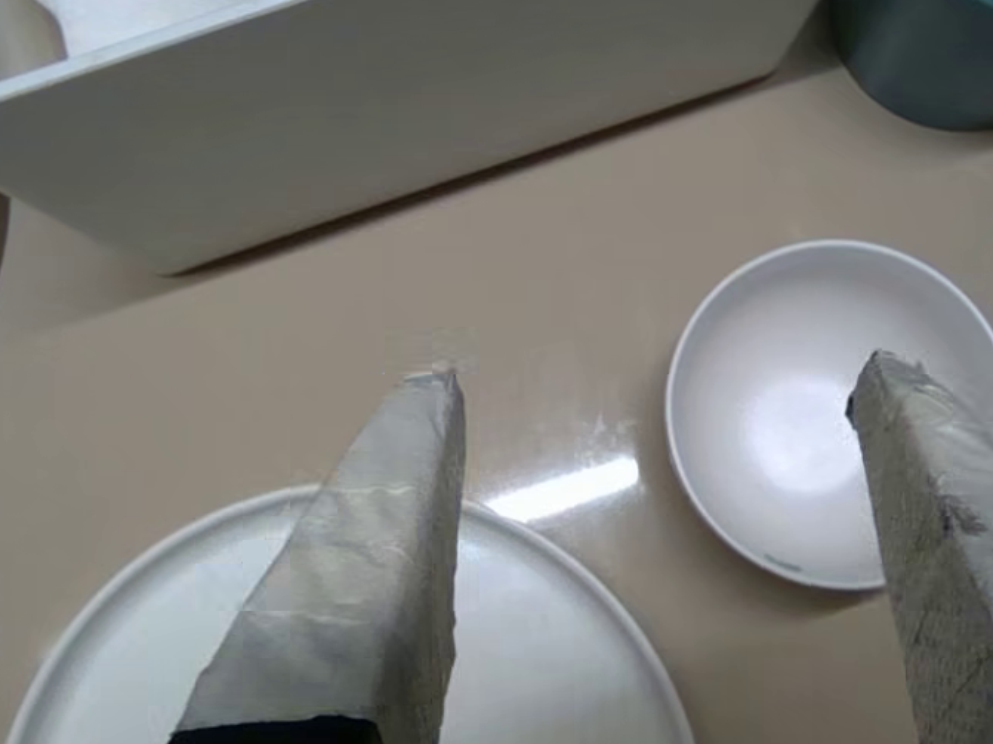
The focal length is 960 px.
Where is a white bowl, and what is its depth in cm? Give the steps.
Location: (827, 302)
Edges: (710, 525), (951, 284)
Span in pixels = √((951 - 710)² + (525 - 284)²) = 341 px
Actual span ≈ 13.2 cm
Depth = focal length × actual span / span in pixels = 960 × 13.2 / 341 = 37.2 cm
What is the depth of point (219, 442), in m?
0.409
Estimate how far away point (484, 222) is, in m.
0.421
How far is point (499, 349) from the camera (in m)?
0.413
